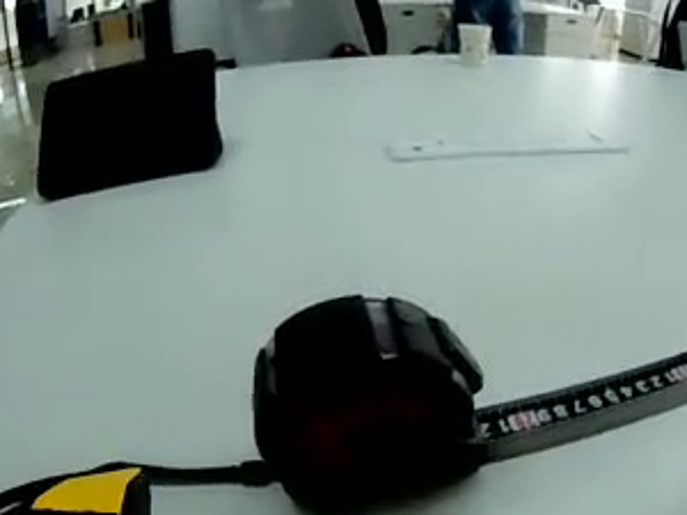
The camera is separated from the spot at pixel 649,342 by 250 mm.
Ranking the spot at pixel 472,319 and the spot at pixel 546,85 by depth, the farther comes out as the spot at pixel 546,85.
In this photo, of the spot at pixel 198,330 and the spot at pixel 200,280, the one closer to the camera is the spot at pixel 198,330.
Of the spot at pixel 511,424 and the spot at pixel 509,202, the lower depth value goes to the spot at pixel 511,424.
The real-world distance between the spot at pixel 649,342 and the spot at pixel 509,202 is approximately 195 mm.
Measured in 3D, the distance from the spot at pixel 472,319 to the spot at pixel 200,280 is 195 mm.
Between the spot at pixel 511,424 and the spot at pixel 546,85, the distance is 751 mm.
